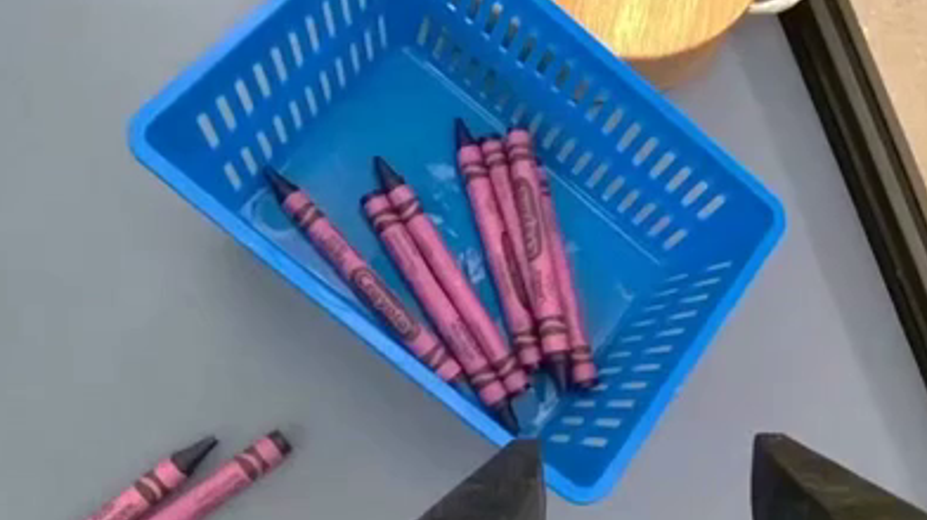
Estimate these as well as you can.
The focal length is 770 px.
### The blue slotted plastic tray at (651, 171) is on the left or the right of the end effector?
right

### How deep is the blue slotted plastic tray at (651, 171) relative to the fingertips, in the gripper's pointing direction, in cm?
16

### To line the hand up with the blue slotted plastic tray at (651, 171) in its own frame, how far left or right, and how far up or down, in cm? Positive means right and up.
(2, 2)

